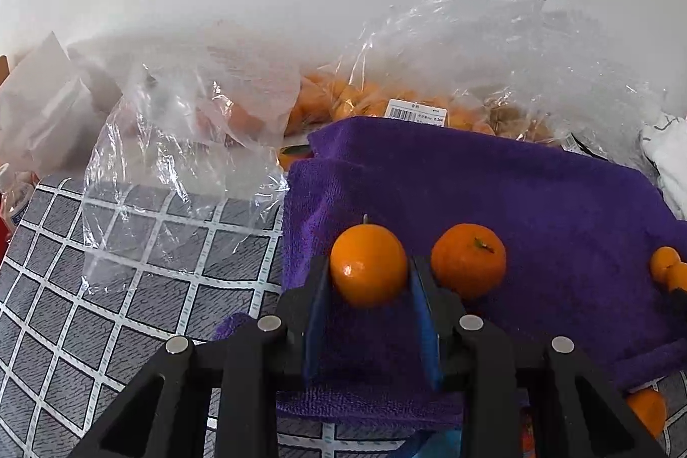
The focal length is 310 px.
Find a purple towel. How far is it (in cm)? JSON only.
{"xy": [581, 226], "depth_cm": 22.1}
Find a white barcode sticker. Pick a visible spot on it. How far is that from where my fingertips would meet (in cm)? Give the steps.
Where the fingertips would meet: pixel (367, 266), depth ≈ 13.1 cm
White barcode sticker: pixel (399, 109), depth ≈ 29.0 cm
Ahead = object depth - fingertip depth = 29.0 - 13.1 = 15.9 cm
Right of the fingertips ≈ 3.0 cm
Down from the fingertips ≈ -10.8 cm
Total distance = √(ahead² + right² + down²) = √(15.9² + 3.0² + (-10.8)²) = 19.5 cm
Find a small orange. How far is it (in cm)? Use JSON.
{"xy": [469, 257], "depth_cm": 14.8}
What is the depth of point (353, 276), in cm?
10.3
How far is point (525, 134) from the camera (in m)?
0.284
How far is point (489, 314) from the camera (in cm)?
15.6
